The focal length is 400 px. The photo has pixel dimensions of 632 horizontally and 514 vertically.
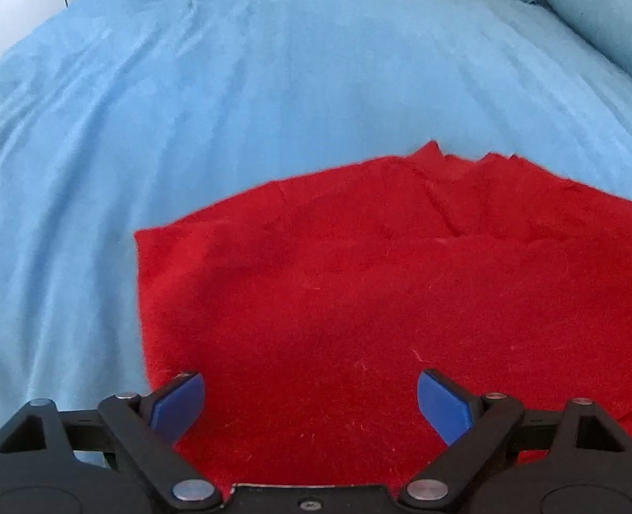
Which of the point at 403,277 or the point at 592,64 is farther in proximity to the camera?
the point at 592,64

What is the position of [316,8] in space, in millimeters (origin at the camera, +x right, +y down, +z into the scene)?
(1, -373, 507)

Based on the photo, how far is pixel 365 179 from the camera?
25.2 cm

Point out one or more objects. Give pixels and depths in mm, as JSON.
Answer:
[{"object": "bed", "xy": [263, 103], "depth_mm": 313}, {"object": "red garment", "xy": [422, 321], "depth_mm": 187}]

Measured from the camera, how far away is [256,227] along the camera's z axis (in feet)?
0.728

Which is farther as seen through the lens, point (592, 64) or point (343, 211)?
point (592, 64)

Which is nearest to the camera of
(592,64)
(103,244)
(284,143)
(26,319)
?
(26,319)

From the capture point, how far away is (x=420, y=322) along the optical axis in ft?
0.613

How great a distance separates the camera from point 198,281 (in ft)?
0.634

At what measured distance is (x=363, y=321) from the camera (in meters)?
0.186

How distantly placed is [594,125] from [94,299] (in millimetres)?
506

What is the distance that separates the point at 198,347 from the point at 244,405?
0.035 metres

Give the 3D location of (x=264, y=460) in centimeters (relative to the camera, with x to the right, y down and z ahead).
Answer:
(-2.1, 8.2, 14.4)

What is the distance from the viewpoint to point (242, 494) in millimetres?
57

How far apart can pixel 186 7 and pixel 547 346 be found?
0.627 metres

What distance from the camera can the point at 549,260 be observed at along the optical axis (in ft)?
0.715

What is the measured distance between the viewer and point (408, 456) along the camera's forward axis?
0.147 m

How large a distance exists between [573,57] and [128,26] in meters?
0.715
